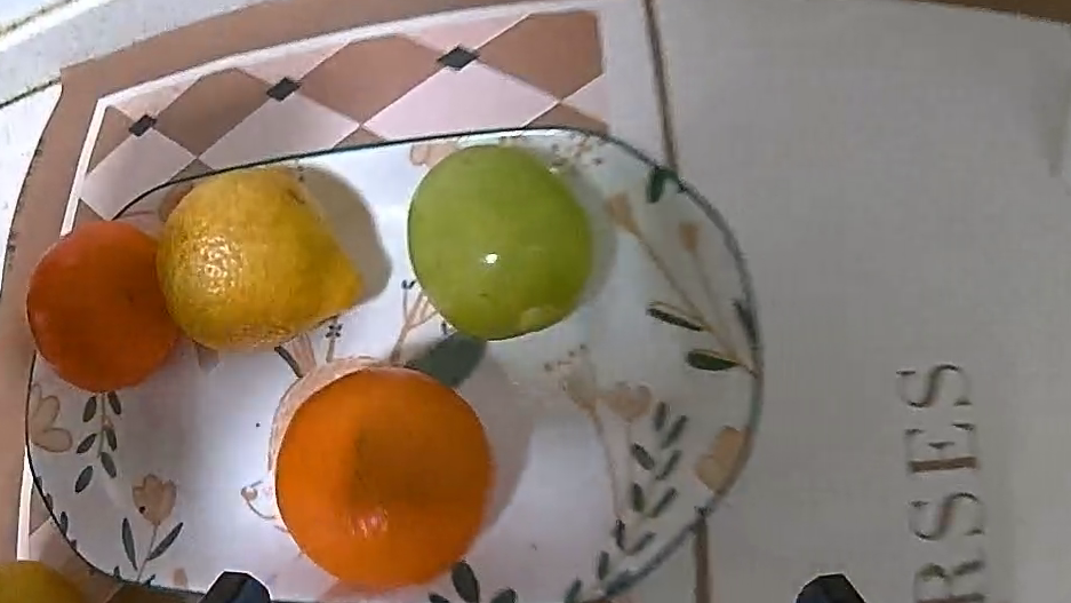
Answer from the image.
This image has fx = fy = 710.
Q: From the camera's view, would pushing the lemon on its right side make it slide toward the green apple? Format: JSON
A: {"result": "no"}
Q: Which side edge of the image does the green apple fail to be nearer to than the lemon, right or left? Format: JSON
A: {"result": "left"}
